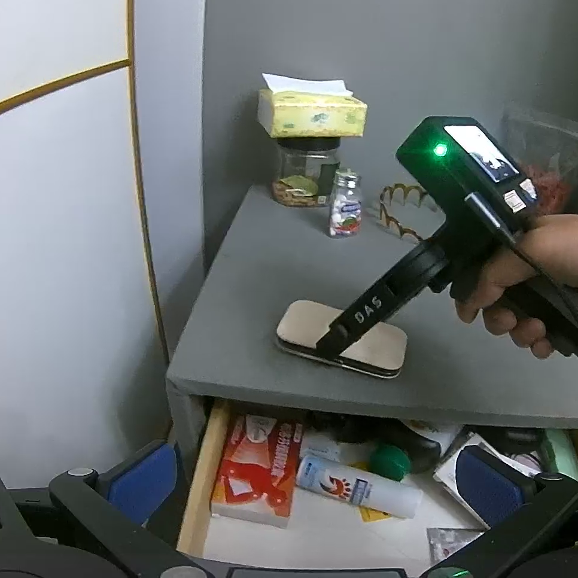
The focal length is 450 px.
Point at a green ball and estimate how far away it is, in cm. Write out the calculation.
Location: (387, 461)
Edges: (371, 453), (411, 470)
Apparent size = sqrt((411 - 371)^2 + (470 - 453)^2) = 43 px
Actual size: about 4.4 cm
Distance = focal length * actual size / apparent size = 450 * 4.4 / 43 = 46.0 cm
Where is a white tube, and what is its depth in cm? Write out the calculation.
Location: (362, 484)
Edges: (301, 469), (417, 506)
Apparent size = sqrt((417 - 301)^2 + (506 - 469)^2) = 122 px
Actual size: about 12.0 cm
Distance = focal length * actual size / apparent size = 450 * 12.0 / 122 = 44.3 cm
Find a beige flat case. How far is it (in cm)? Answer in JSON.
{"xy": [303, 320], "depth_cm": 40.0}
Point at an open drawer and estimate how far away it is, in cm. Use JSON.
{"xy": [203, 456], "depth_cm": 38.8}
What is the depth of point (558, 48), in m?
0.498
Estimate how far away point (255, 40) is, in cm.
55.9
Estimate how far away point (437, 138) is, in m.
0.238
